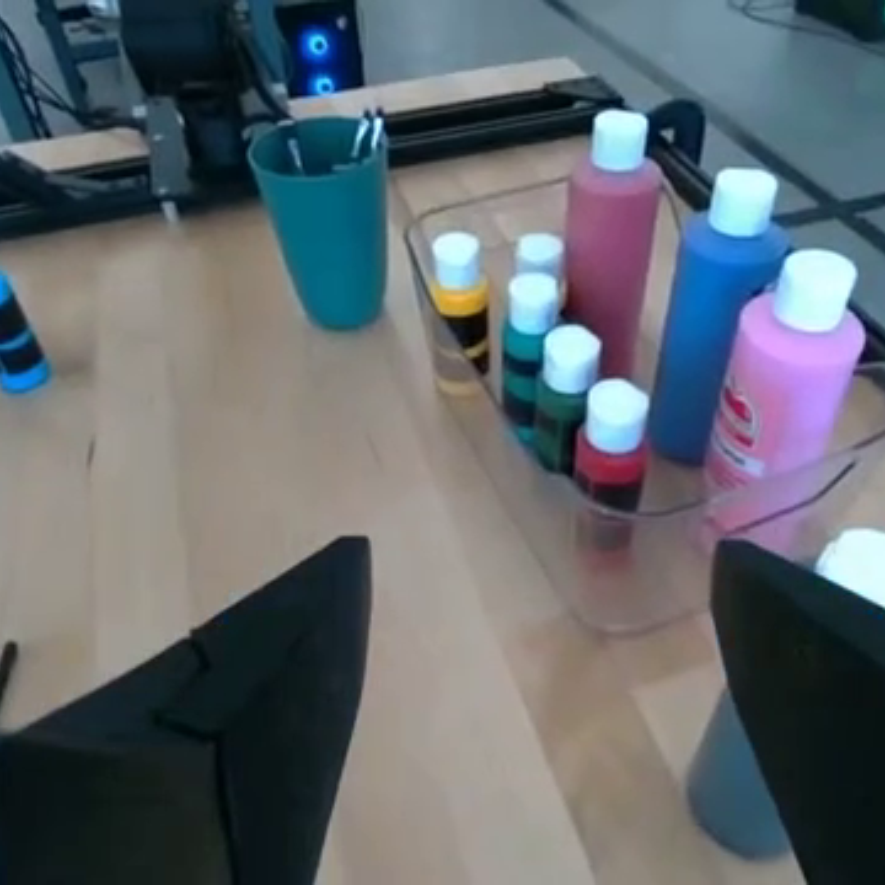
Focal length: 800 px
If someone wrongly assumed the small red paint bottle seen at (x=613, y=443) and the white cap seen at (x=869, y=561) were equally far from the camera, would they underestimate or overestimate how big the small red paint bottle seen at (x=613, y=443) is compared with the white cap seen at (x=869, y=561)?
underestimate
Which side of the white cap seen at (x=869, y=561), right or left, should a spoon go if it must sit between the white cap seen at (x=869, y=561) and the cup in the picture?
left
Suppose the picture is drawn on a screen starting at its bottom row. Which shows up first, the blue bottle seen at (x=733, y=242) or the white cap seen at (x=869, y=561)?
the white cap
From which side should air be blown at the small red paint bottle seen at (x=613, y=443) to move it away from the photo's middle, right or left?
left
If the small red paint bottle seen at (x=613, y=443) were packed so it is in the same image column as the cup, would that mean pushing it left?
yes
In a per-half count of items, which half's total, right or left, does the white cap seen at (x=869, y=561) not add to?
left
